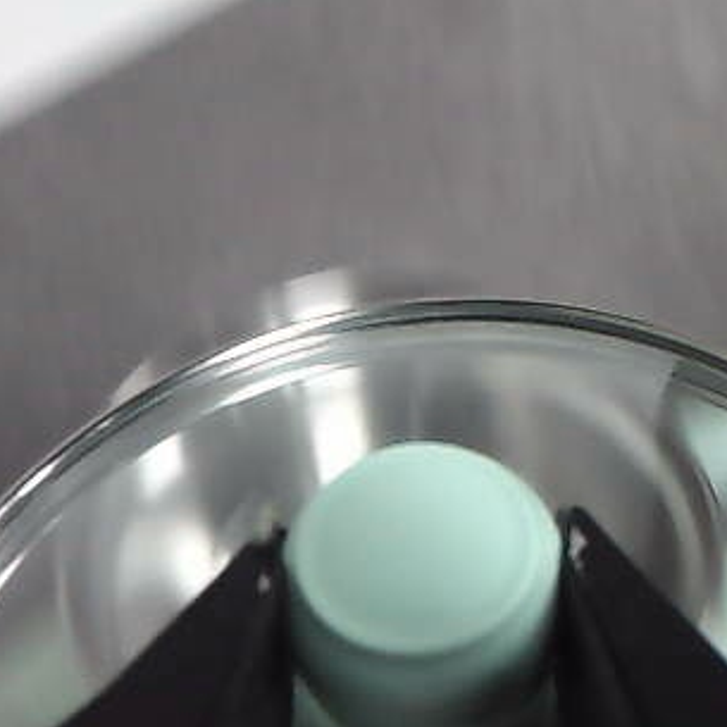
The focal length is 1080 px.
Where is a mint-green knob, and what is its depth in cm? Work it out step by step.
Location: (423, 556)
Opposite edges: (291, 589), (552, 608)
Span in pixels = √((552 - 291)² + (608 - 589)²) = 262 px
Physical span ≈ 2.5 cm
Distance from the camera = focal length × physical span / span in pixels = 1080 × 2.5 / 262 = 10.3 cm
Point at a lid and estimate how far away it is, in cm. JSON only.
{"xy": [41, 609], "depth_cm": 16.9}
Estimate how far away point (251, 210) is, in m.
0.546
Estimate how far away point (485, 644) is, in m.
0.102
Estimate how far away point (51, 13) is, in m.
0.612
